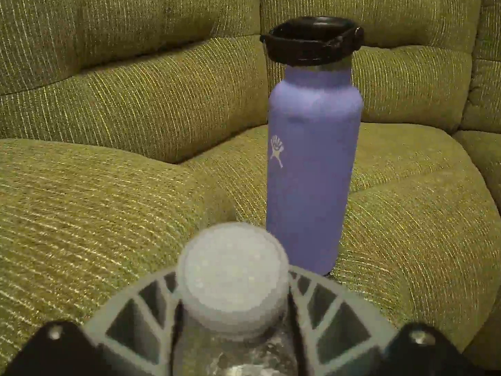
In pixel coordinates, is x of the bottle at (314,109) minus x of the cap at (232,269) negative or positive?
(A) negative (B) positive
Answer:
B
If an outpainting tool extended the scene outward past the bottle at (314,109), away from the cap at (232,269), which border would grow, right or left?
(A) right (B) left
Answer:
A
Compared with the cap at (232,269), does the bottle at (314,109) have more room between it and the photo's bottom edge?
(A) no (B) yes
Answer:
B
